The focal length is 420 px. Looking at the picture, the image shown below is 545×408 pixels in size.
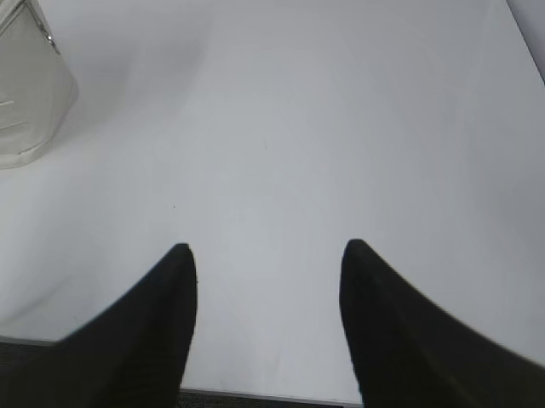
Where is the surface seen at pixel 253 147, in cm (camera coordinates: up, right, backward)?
(4.0, -2.0, -40.2)

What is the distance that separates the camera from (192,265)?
111 mm

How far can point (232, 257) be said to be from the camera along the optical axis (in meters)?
0.337

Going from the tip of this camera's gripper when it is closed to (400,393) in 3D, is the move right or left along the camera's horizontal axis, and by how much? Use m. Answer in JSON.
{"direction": "right", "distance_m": 0.024}

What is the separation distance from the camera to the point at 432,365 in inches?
2.53

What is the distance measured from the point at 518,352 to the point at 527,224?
4.31 inches

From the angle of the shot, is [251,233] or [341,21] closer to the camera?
[251,233]

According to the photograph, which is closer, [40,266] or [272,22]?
[40,266]

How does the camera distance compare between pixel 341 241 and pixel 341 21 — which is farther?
pixel 341 21

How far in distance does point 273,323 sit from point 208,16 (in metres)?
0.388

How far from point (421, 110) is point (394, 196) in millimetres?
114

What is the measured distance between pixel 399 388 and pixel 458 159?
13.96 inches

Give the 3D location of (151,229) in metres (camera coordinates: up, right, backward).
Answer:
(-0.034, -0.104, -0.353)

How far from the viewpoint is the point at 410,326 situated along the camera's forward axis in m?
0.076

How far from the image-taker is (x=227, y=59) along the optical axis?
18.75 inches

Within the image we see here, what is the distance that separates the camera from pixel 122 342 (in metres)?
0.072

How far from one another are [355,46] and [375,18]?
0.060 meters

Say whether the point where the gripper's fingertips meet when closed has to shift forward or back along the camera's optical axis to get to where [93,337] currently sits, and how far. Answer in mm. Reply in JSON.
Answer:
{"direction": "back", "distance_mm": 47}

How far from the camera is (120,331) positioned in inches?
2.97

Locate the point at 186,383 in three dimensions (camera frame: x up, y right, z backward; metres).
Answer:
(-0.132, -0.059, -0.285)

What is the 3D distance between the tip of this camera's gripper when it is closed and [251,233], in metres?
0.229

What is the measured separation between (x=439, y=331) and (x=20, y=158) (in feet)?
1.368

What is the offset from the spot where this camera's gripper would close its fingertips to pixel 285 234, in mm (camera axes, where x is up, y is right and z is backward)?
(-13, 11, -227)

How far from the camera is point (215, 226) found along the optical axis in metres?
0.353

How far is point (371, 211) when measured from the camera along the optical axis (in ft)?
1.180
